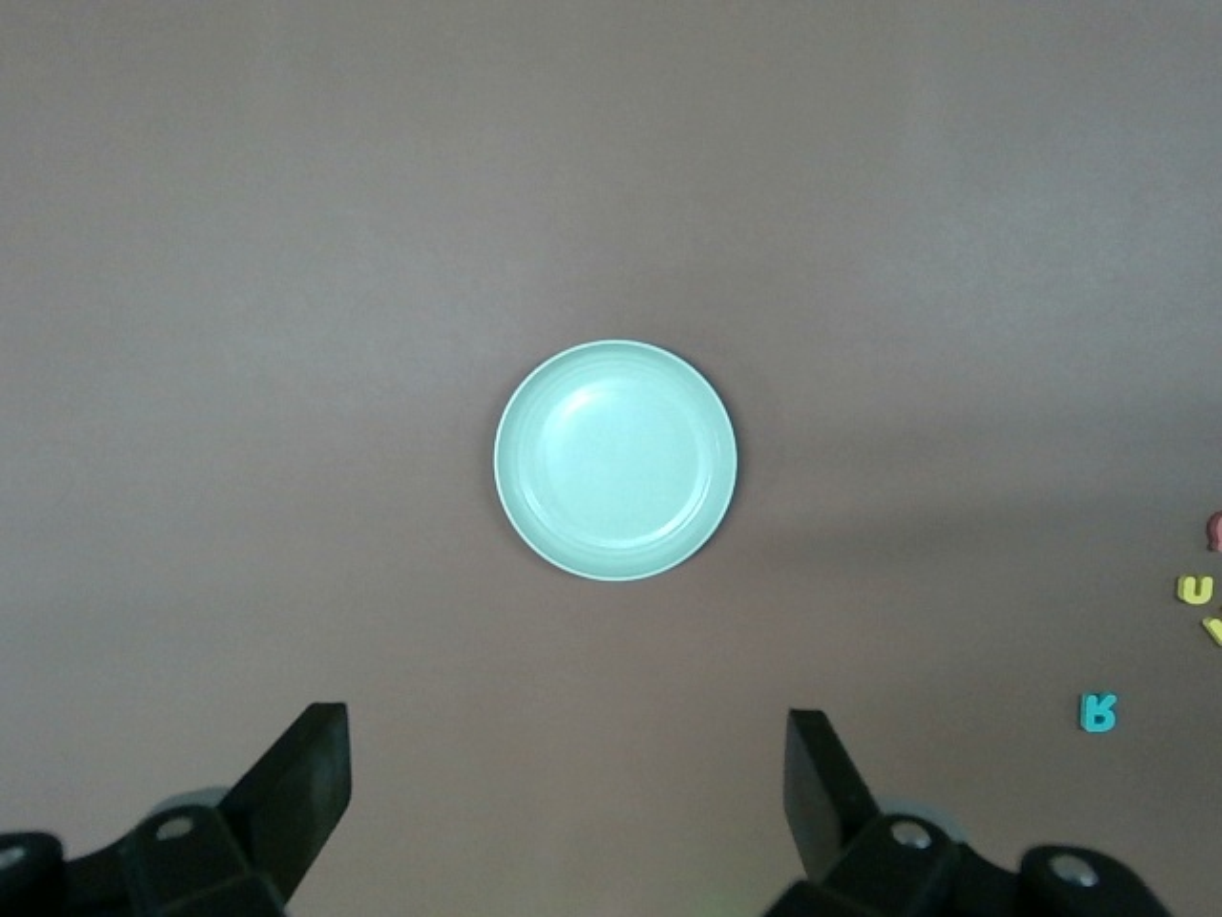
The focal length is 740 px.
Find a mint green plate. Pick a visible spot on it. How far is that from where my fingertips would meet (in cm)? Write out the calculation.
Where the fingertips would meet: at (570, 746), depth ≈ 16.4 cm
Mint green plate: at (617, 457), depth ≈ 62.8 cm
Ahead = object depth - fingertip depth = 62.8 - 16.4 = 46.4 cm
Right of the fingertips ≈ 1.1 cm
Down from the fingertips ≈ -7.0 cm
Straight-line distance = √(ahead² + right² + down²) = √(46.4² + 1.1² + (-7.0)²) = 46.9 cm
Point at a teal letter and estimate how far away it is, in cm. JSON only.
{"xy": [1096, 705], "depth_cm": 64.6}
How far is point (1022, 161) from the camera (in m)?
0.59
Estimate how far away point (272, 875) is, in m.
0.12
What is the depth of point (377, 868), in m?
0.69
